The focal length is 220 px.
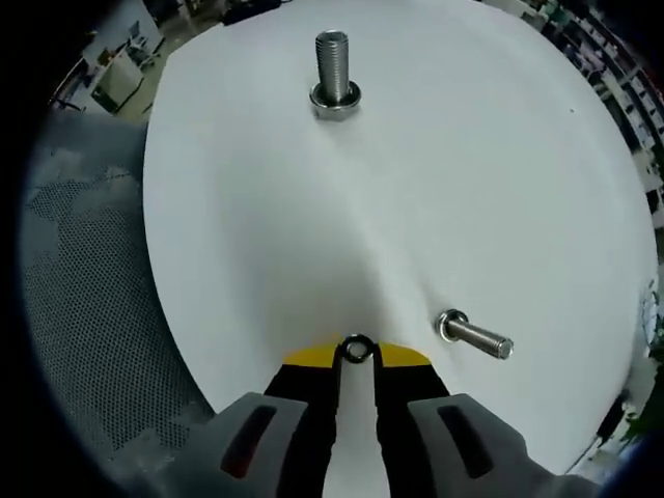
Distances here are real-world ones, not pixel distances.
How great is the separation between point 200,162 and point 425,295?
7.55 inches

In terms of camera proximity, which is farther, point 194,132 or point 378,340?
point 194,132

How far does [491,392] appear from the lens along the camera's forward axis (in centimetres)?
11.3

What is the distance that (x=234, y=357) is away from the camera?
4.64 inches

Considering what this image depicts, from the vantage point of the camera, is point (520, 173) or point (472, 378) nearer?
point (472, 378)

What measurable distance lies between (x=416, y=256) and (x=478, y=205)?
0.199 feet

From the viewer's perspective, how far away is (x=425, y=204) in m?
0.13

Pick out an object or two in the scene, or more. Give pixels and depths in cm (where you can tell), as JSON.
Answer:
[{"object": "small steel washer", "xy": [358, 348], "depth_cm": 11.9}, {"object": "upright threaded stud", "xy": [334, 70], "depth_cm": 9.9}, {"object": "white table", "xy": [466, 155], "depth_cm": 13.8}, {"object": "grey mesh chair", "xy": [83, 311]}]

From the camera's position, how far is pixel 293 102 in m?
0.14

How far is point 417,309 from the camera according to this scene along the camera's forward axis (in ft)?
0.40

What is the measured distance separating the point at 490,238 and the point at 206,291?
7.72 inches

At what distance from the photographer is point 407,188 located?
133 mm

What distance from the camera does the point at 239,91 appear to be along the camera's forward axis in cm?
14.8

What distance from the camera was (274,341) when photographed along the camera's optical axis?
0.12 metres

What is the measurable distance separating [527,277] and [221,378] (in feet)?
0.77

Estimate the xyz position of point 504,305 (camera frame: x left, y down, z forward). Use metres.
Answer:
(-0.110, 0.040, 0.123)

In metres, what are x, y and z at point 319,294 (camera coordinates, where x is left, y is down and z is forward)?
(0.017, 0.027, 0.124)
